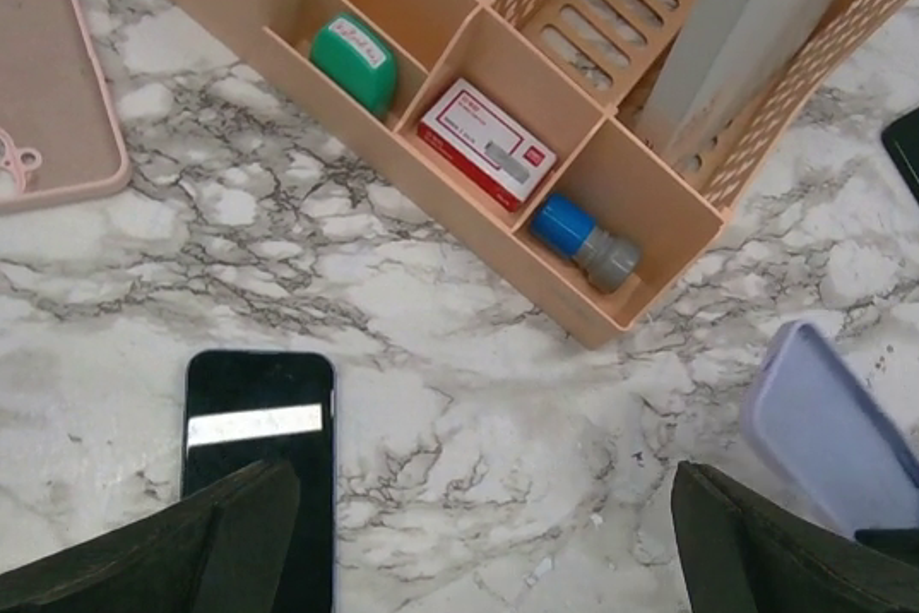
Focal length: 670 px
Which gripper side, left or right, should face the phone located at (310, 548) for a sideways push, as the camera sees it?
left
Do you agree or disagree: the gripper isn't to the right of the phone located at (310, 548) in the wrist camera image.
disagree
